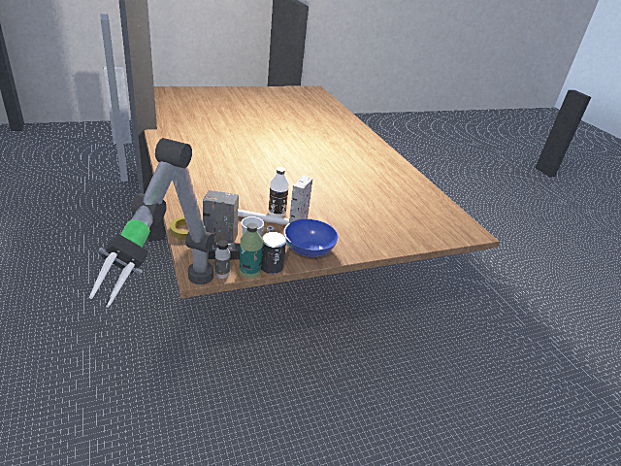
> Am I right that the bottle located at 222,259 is closer to the camera than the bowl located at 310,237, or not?
Yes.
> please estimate depth for the can located at 273,252
Give it in m. Digits only.
1.38
> Given 3.2 m, is pixel 288,289 nearer the camera than that?
Yes.
> Can you tell how far the box located at 221,215 is from the camera? Give it in m. Digits only.
1.47
